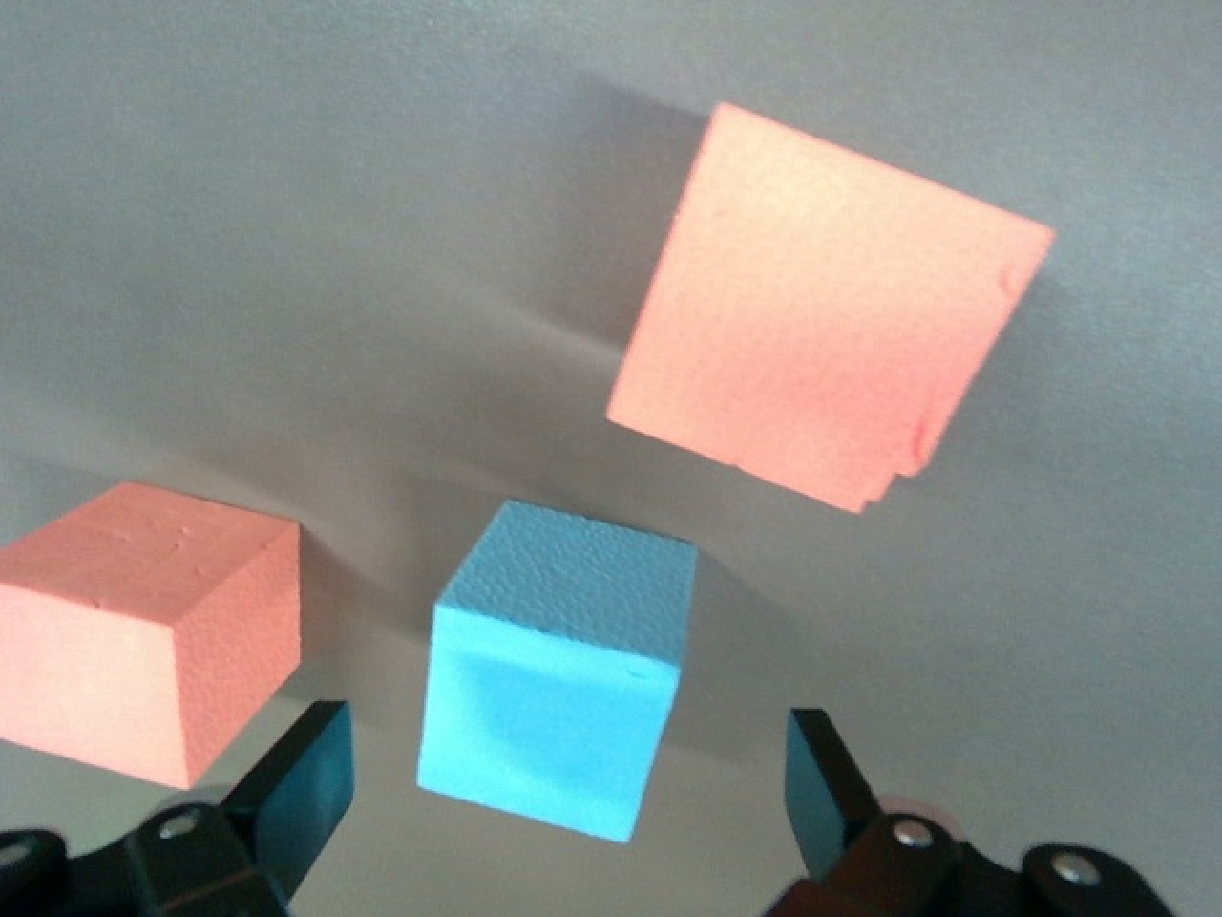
Input: Calculate the distance from the orange block at pixel 149,610 to the light blue matte foam cube at pixel 562,616. [cm] Just the number.
Output: 11.1
Input: Judging by the image, how wide do you think the light blue matte foam cube at pixel 562,616 is (cm)? Just the number.
Output: 5.9
